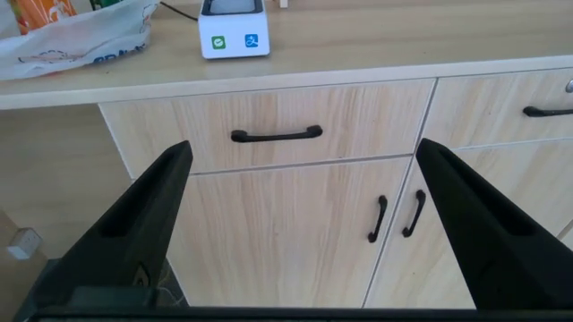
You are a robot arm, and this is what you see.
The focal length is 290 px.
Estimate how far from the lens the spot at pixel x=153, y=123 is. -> 38.9 centimeters
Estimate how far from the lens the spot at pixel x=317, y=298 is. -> 81.7 centimeters
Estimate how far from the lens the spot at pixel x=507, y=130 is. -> 51.7 centimeters
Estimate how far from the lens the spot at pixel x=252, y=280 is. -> 69.1 centimeters
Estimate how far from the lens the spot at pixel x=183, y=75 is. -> 38.3 centimeters
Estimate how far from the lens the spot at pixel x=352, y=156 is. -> 49.2 centimeters
